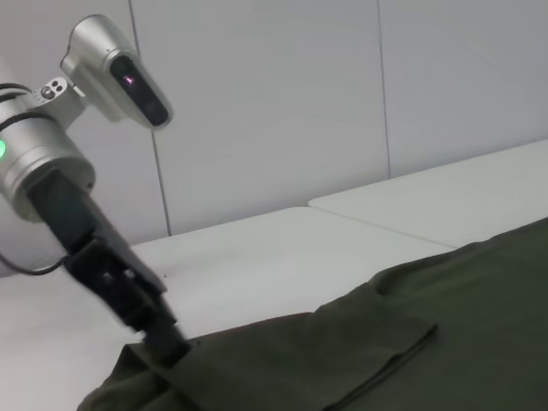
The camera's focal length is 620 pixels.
**closer one? the spot at (x=194, y=320) / the spot at (x=148, y=143)
[A] the spot at (x=194, y=320)
[B] the spot at (x=148, y=143)**
A

**closer one? the spot at (x=304, y=385) / the spot at (x=264, y=276)
[A] the spot at (x=264, y=276)
[B] the spot at (x=304, y=385)**
B

**closer one? the spot at (x=202, y=336) / the spot at (x=170, y=41)
[A] the spot at (x=170, y=41)
[B] the spot at (x=202, y=336)**
B

**In this picture, how far from the camera is the spot at (x=519, y=331)?
[A] 0.455 meters
[B] 0.210 meters**
A

**I want to know how far the spot at (x=194, y=320) is from the spot at (x=519, y=331).
[A] 0.270 meters
[B] 0.129 meters**
A

